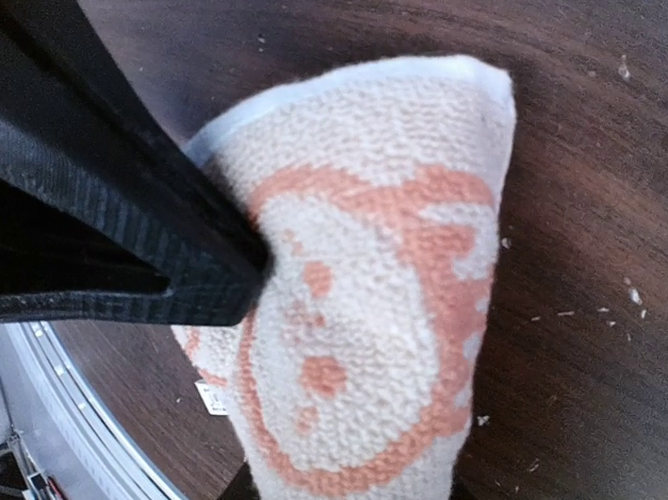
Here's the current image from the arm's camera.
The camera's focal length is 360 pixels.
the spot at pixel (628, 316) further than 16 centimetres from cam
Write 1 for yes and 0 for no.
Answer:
0
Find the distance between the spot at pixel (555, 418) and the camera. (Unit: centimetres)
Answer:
7.4 centimetres
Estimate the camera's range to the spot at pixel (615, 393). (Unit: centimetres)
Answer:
6.6 centimetres
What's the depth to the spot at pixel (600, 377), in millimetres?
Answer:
68 millimetres
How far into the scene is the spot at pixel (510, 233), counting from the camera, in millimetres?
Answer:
76 millimetres
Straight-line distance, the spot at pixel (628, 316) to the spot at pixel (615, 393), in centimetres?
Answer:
2.1 centimetres
